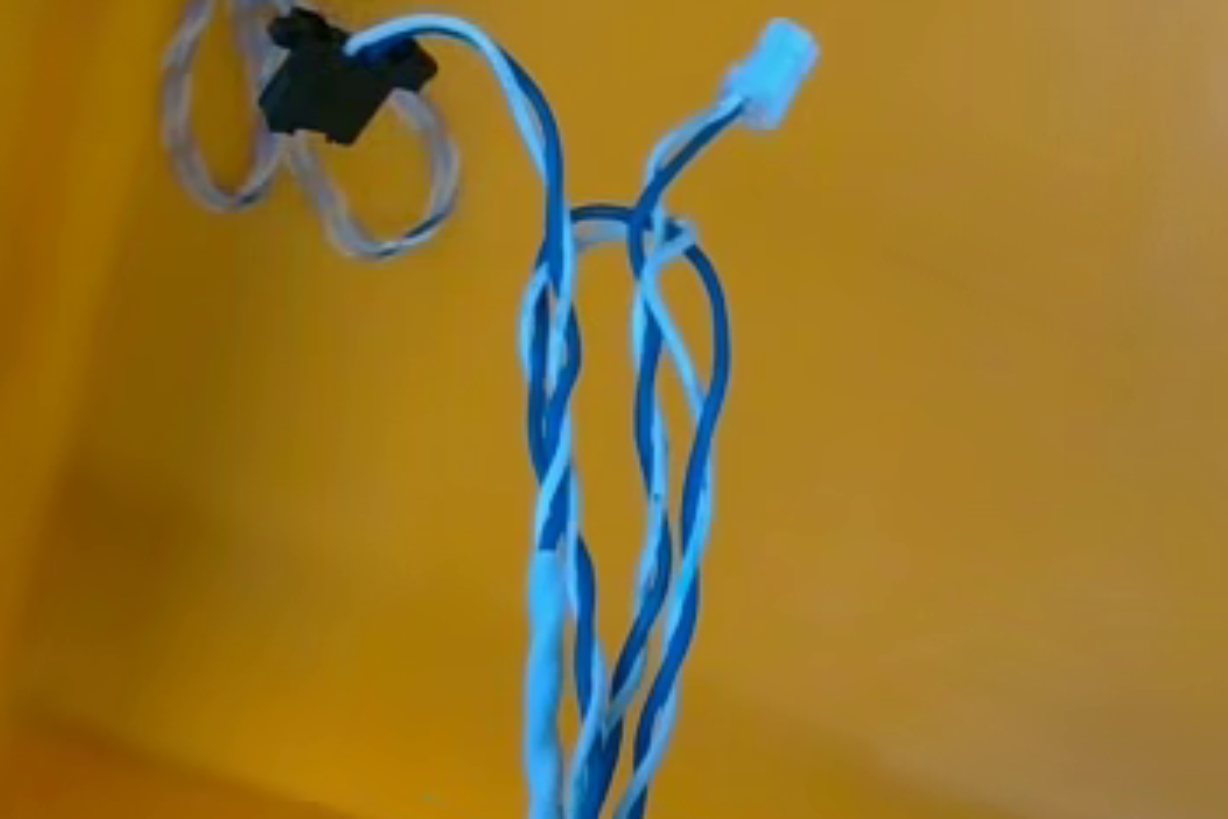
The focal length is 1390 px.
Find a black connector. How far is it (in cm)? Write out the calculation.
Position in the image: (341, 78)
Endpoints: (274, 68), (419, 94)
Apparent size = √((419 - 274)² + (94 - 68)²) = 147 px
Physical size ≈ 2.2 cm
Depth = focal length × physical size / apparent size = 1390 × 2.2 / 147 = 20.8 cm
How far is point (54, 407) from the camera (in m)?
0.224
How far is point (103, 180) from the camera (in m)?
0.209
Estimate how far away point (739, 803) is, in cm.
24.6
